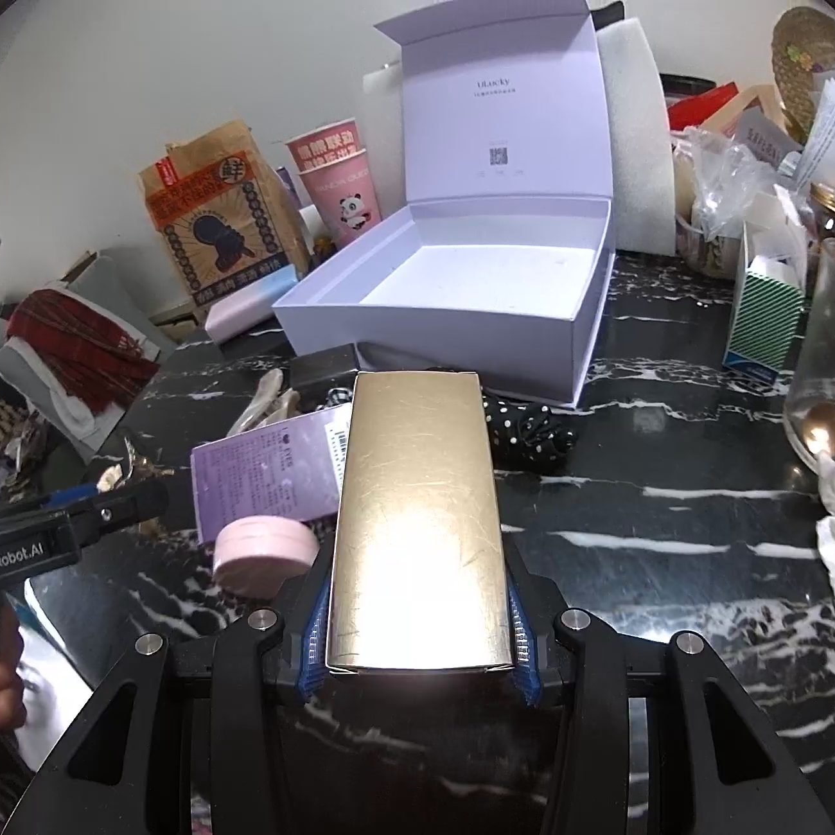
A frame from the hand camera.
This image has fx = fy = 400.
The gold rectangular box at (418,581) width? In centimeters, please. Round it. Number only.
4

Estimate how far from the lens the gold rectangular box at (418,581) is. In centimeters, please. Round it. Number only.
9

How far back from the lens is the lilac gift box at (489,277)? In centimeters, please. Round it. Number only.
33

